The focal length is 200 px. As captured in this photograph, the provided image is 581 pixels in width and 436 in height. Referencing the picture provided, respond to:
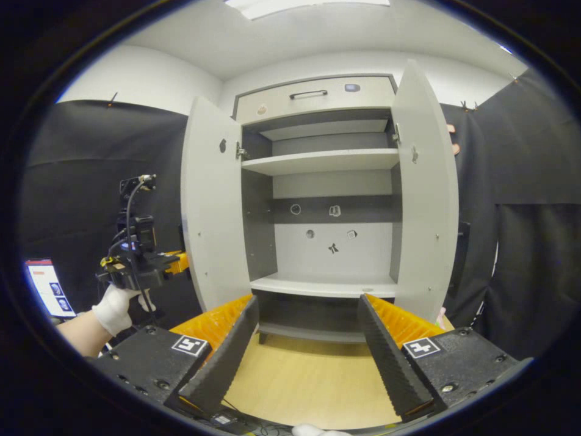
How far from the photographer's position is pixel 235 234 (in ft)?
1.895

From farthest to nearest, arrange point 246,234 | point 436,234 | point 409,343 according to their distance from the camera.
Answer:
point 246,234 > point 436,234 > point 409,343

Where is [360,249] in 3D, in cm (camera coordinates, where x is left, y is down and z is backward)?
(-29.7, 15.1, -77.8)

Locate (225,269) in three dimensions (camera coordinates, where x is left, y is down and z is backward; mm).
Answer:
(186, 163, -512)

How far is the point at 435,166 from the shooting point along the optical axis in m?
0.220

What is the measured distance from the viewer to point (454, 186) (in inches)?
7.19

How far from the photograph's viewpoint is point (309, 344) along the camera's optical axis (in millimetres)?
645

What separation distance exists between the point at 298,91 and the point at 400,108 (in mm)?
331

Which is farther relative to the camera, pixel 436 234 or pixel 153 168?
pixel 153 168

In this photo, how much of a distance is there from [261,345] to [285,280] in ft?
1.174

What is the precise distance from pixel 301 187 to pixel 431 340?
0.808 metres

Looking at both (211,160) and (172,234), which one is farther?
(172,234)

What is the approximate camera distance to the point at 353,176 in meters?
0.753

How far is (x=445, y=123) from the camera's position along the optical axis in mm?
172

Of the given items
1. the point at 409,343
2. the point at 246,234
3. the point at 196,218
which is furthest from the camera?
the point at 246,234

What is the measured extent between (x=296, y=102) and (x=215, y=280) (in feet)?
2.027

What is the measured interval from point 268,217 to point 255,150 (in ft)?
1.048

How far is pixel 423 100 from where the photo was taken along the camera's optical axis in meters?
0.196

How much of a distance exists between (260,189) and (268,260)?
13.29 inches

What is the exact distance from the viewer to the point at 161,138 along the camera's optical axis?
2.657ft

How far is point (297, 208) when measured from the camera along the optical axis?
0.853 m

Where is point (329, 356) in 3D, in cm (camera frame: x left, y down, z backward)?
(-13.1, 59.3, -55.2)
